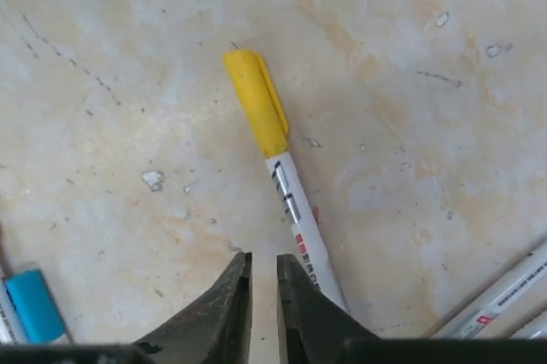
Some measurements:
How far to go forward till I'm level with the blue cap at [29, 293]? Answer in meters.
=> 0.007 m
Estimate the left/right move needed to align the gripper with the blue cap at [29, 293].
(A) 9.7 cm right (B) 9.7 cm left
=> B
